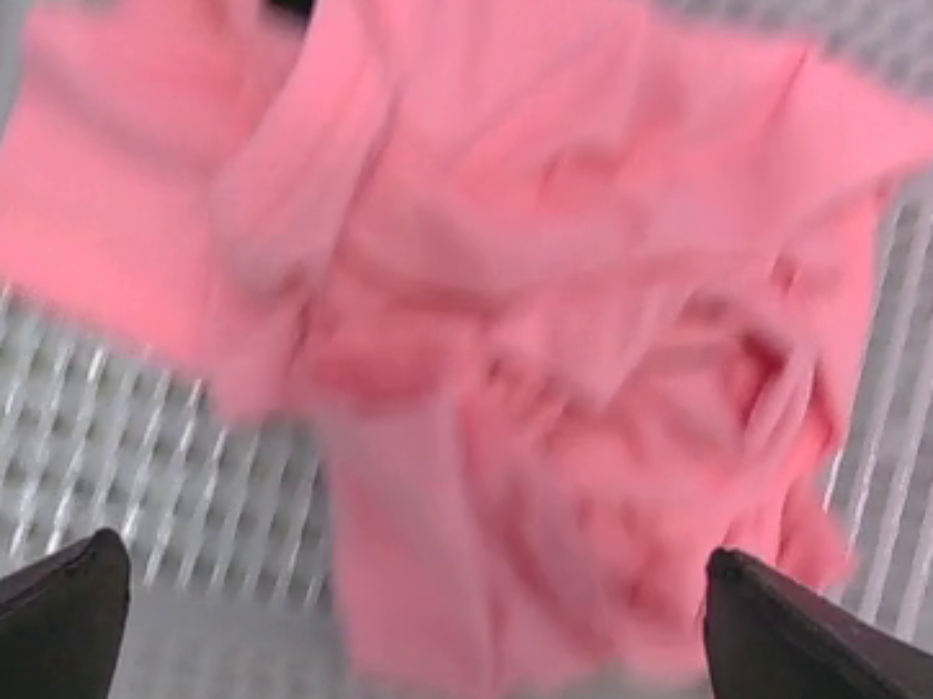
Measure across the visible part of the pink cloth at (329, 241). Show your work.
True size: about 24.9 cm
Endpoints: (20, 100), (819, 465)
Apparent size = sqrt((819 - 20)^2 + (465 - 100)^2) = 878 px
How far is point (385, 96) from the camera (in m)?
0.246
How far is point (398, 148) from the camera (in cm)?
25.1
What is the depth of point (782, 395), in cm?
27.7
